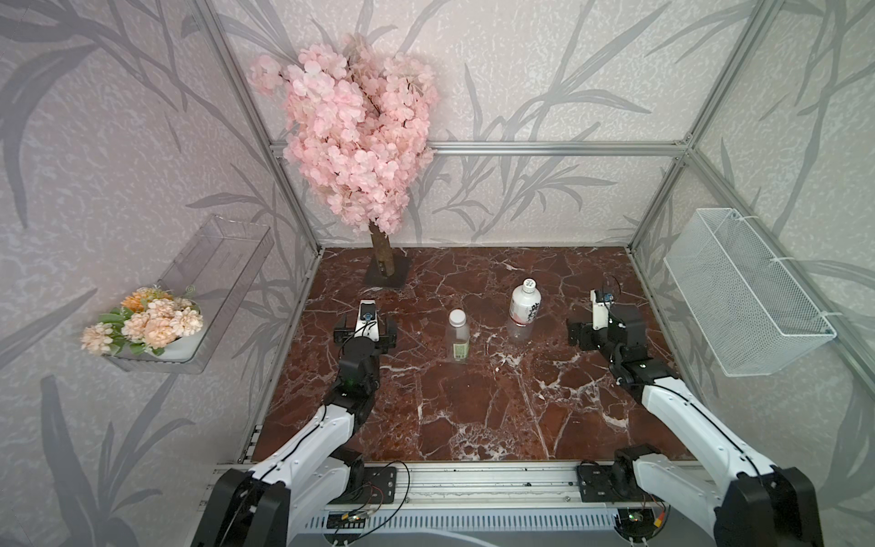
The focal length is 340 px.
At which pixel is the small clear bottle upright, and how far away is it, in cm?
(458, 329), 91.4 cm
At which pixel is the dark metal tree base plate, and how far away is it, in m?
(374, 277), 1.135 m
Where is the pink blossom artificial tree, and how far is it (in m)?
(372, 159), 0.650 m
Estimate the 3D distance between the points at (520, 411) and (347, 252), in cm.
80.0
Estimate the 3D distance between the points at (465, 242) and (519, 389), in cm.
58.5
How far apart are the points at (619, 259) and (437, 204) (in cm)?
67.7
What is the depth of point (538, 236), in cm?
125.4
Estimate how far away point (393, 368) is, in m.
0.930
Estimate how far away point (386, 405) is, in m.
0.867
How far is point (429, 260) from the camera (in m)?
1.194
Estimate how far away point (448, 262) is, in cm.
118.8
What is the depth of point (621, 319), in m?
0.626
